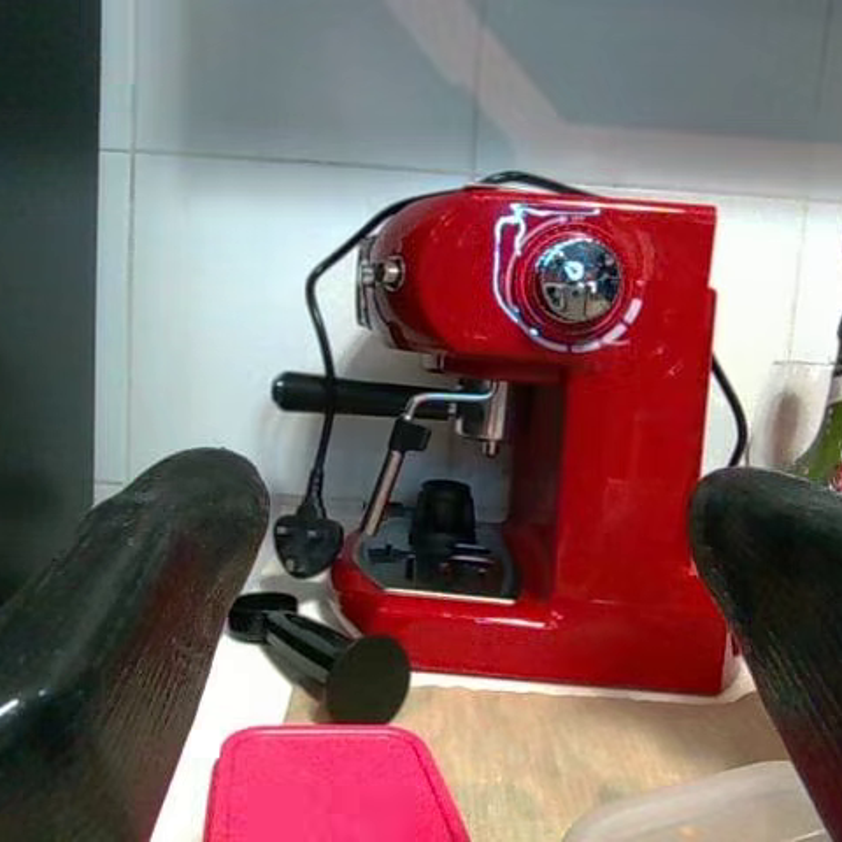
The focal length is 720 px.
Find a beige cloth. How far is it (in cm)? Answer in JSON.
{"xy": [530, 762], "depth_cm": 32.9}
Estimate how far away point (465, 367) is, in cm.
42.0
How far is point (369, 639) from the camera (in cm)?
35.3
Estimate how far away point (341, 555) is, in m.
0.478
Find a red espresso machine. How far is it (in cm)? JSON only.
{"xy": [565, 306], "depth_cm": 39.2}
